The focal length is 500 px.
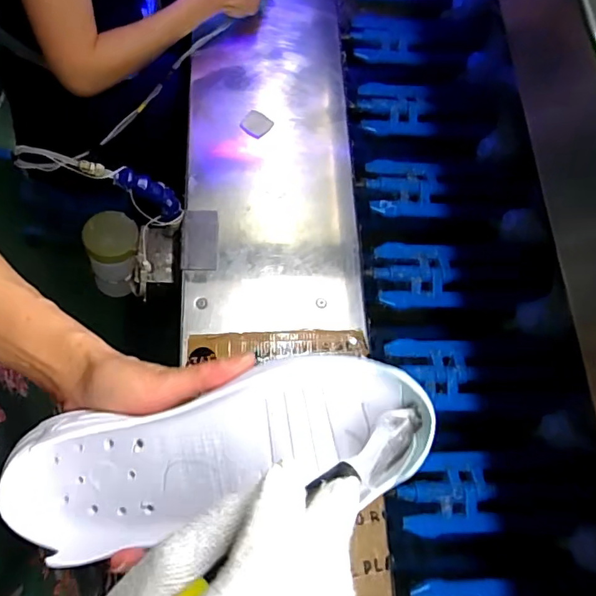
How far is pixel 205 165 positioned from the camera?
2.287 ft

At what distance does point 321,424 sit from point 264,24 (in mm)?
709

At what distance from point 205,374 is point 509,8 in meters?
0.823

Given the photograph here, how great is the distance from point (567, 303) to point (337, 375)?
1.795 feet

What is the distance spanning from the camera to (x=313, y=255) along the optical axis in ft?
2.189

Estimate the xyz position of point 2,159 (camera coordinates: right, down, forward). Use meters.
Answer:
(-0.591, -0.276, 0.939)

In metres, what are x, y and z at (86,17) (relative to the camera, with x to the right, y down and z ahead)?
(-0.275, -0.365, 0.613)

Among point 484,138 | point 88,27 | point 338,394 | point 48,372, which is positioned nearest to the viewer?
point 338,394

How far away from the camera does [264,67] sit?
76.1 cm

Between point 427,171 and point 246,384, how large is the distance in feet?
1.953

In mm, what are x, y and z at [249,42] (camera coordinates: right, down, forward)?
(-77, -402, 766)

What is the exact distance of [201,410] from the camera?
0.286 metres

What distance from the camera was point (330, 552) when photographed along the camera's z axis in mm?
215

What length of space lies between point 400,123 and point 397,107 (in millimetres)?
25

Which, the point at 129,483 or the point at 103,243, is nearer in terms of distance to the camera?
the point at 129,483

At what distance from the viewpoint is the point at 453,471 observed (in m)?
0.654

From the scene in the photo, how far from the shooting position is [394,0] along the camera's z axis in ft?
2.883

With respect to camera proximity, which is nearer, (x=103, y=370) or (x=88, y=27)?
(x=103, y=370)

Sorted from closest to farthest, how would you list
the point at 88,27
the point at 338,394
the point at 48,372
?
the point at 338,394 < the point at 48,372 < the point at 88,27

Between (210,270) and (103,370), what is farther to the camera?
(210,270)

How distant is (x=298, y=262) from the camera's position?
0.666 meters

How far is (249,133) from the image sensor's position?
720mm

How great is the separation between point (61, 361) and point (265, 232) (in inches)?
15.83
